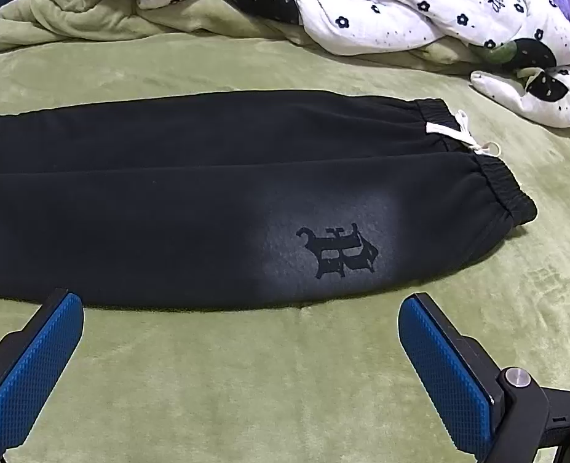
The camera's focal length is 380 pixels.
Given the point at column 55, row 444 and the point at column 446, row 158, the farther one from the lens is the point at column 446, row 158.
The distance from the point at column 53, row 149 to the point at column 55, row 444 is 36.2 cm.
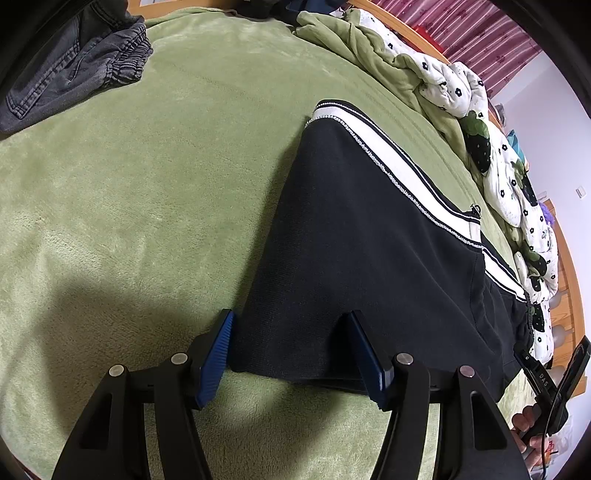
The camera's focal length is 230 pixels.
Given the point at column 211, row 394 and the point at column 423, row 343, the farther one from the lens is the point at column 423, row 343.
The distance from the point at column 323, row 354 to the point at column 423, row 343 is 9.3 cm.
